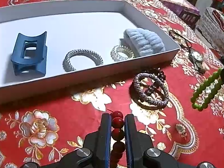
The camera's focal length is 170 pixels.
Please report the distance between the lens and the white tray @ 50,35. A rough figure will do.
298 mm
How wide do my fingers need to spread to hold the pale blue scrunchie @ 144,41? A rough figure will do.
68 mm
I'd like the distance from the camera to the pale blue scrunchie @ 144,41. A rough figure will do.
302 mm
